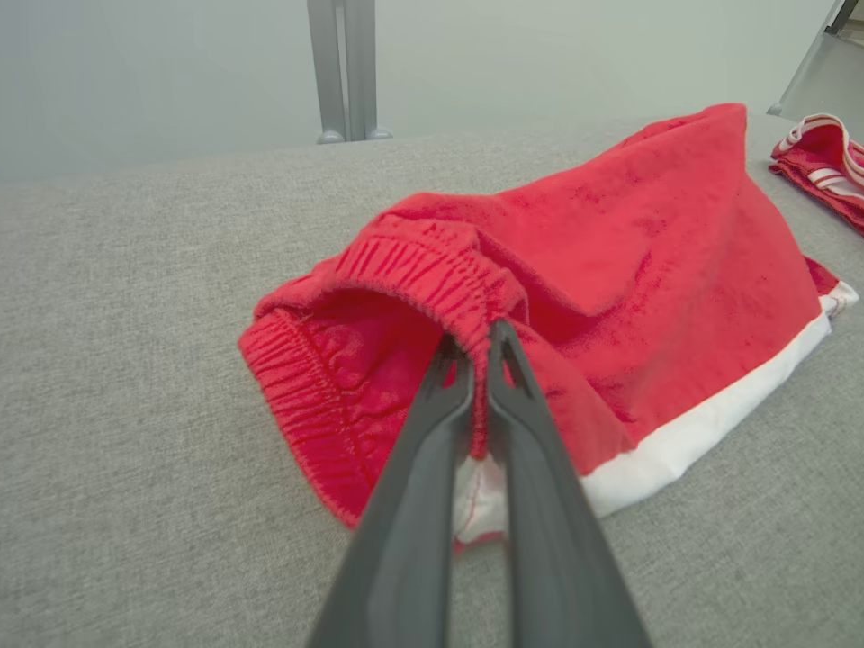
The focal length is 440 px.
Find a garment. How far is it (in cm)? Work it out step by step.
Pixel: (655, 286)
Edges: (478, 196), (642, 498)
Apparent span = sqrt((642 - 478)^2 + (498 - 196)^2) = 344 px
Actual span ≈ 12.5 cm
Distance = focal length * actual span / apparent span = 440 * 12.5 / 344 = 16.0 cm
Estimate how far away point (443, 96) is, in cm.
64.1
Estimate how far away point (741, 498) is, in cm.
17.0
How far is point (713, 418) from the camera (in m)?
0.180
